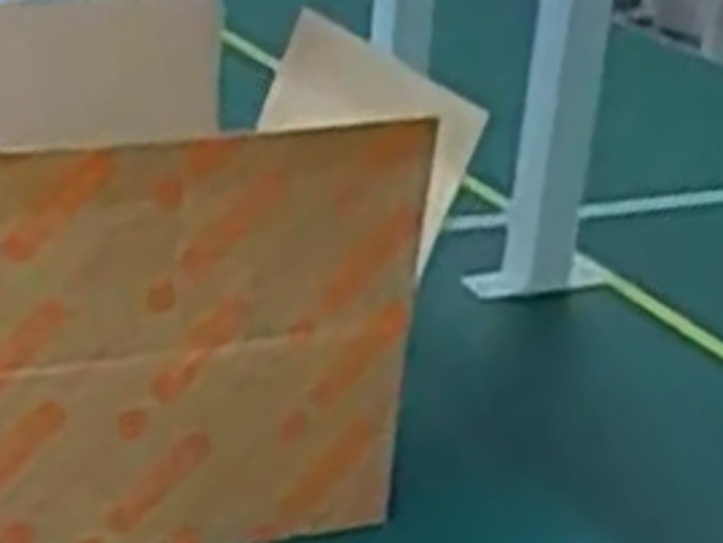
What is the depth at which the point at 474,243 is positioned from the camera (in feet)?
3.910

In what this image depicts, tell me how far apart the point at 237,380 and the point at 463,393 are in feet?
0.722

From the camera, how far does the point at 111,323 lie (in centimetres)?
76.2

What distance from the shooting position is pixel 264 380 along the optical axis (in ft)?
2.652

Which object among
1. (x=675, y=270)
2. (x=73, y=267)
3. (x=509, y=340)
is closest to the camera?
(x=73, y=267)

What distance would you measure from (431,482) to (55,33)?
299 mm

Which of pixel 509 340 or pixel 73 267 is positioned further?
pixel 509 340

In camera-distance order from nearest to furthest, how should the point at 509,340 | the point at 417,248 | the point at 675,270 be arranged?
the point at 417,248 → the point at 509,340 → the point at 675,270

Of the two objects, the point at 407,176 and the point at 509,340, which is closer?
the point at 407,176

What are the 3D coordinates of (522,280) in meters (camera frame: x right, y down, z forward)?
(0.098, 0.006, 1.174)

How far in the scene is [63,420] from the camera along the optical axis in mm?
774

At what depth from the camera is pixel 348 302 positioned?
812 mm

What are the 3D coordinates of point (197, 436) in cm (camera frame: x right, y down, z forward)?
(-7.1, 7.2, 80.8)

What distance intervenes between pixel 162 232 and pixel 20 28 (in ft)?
0.768

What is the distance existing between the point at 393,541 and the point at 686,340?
290mm

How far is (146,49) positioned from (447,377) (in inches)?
9.32

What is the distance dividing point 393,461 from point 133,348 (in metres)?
0.165

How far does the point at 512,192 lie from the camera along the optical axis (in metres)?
1.180

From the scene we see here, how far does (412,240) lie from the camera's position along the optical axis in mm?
818

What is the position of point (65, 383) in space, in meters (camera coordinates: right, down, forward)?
(-0.122, 0.047, 0.766)

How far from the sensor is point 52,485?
785mm

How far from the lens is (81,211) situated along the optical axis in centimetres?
73.2

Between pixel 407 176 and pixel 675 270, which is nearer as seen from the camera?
pixel 407 176
